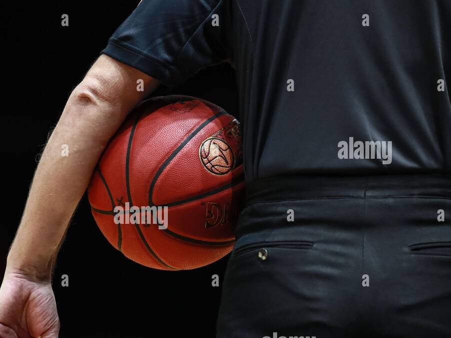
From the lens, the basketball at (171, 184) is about 5 feet away.
